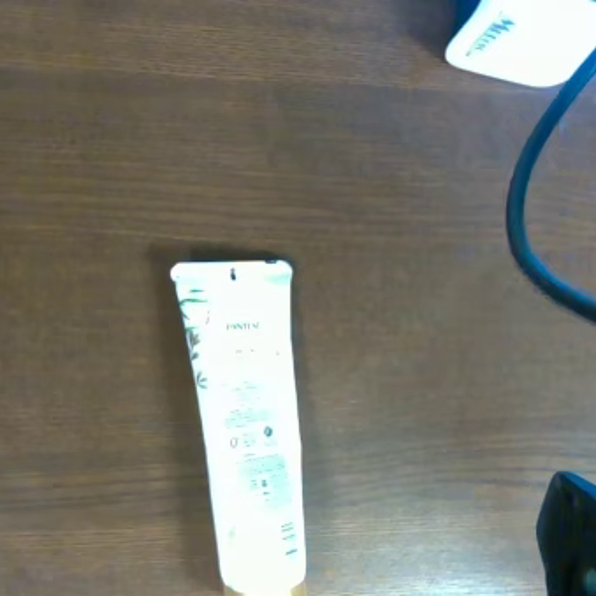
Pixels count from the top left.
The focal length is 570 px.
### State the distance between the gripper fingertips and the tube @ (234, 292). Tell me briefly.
25.0 cm, roughly.

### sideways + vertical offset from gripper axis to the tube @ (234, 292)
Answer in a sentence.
It's 0.7 cm right and 6.4 cm down.

